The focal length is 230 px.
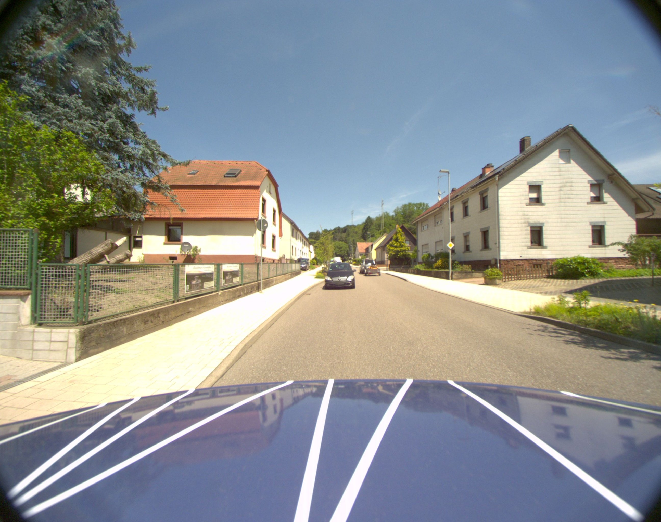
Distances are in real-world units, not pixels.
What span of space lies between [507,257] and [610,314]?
41.2ft

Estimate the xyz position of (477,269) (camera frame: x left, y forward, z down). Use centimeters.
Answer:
(-1191, 1900, 46)

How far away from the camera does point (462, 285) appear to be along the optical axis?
47.6 feet

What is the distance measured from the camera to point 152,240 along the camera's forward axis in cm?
1860

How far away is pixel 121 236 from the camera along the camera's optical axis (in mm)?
17683

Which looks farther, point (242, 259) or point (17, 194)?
point (242, 259)

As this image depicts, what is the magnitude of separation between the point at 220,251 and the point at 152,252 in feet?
17.8

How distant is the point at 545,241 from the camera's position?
16.3 m

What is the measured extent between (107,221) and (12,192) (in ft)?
3.92

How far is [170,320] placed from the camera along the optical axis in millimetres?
5088

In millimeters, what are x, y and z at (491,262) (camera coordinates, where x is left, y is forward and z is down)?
(-11932, 17300, -89)

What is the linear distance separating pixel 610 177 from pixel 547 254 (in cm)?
692

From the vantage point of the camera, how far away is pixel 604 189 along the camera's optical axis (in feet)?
53.7

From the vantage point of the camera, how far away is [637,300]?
8.01 m

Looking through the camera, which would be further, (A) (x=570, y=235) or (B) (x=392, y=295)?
(A) (x=570, y=235)

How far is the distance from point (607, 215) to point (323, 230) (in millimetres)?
22599

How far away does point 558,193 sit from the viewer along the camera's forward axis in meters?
16.4

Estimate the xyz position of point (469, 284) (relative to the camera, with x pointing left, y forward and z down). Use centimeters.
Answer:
(-881, 1482, 135)

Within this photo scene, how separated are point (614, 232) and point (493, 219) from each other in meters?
8.03

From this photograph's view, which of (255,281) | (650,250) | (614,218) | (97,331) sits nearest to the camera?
(97,331)

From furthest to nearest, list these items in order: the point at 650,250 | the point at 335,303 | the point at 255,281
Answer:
the point at 650,250
the point at 255,281
the point at 335,303

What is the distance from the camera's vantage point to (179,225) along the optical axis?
1863cm

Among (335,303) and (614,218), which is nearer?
(335,303)
